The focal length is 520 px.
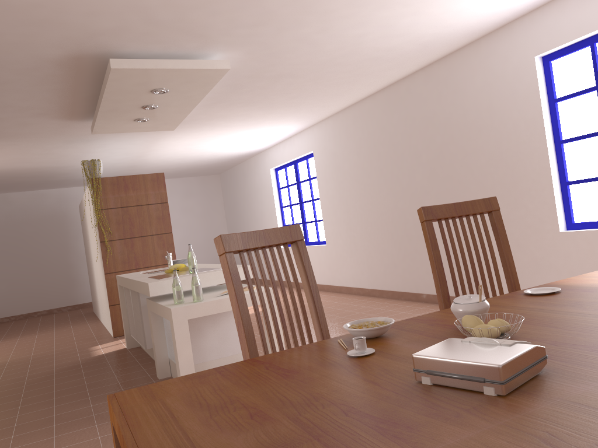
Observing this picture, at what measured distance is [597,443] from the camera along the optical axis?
0.64 meters

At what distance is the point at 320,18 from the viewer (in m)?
3.69

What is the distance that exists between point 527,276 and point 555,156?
1060 mm

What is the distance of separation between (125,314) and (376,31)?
382cm

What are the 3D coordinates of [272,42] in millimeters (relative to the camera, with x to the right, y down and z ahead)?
(-207, -1413, 4036)

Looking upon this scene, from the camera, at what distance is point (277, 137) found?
8293mm

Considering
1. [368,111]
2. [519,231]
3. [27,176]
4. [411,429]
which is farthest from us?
[27,176]

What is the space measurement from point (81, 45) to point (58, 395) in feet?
8.71

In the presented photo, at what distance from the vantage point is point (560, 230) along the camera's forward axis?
419cm

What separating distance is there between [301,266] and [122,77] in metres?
2.89

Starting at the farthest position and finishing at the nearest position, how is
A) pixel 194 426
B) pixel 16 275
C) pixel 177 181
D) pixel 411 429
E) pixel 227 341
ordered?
pixel 177 181
pixel 16 275
pixel 227 341
pixel 194 426
pixel 411 429

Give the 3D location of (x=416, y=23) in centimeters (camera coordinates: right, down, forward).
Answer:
(92, -157, 406)

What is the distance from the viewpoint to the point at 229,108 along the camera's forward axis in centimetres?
592

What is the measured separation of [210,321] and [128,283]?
1.28 metres

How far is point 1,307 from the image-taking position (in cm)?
1000

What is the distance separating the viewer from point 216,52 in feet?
13.4

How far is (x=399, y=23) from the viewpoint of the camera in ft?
13.1

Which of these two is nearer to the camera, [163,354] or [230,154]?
[163,354]

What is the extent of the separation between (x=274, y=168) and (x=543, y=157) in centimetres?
571

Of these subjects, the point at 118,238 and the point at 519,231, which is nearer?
the point at 519,231

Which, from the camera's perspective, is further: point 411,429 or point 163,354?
point 163,354

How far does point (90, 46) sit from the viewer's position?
3617 mm

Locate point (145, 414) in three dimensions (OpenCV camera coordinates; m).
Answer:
(-0.29, 0.36, 0.99)
